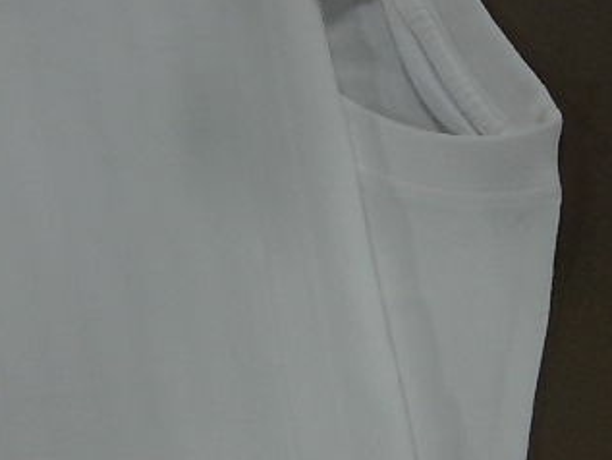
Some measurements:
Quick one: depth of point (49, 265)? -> Looking through the camera, point (49, 265) is about 15.0 in away.
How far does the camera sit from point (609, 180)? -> Point (609, 180) sits 11.6 in from the camera.
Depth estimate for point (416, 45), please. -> Point (416, 45) sits 12.3 in from the camera.
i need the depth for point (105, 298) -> Seen from the camera, point (105, 298) lies at a depth of 14.7 in.
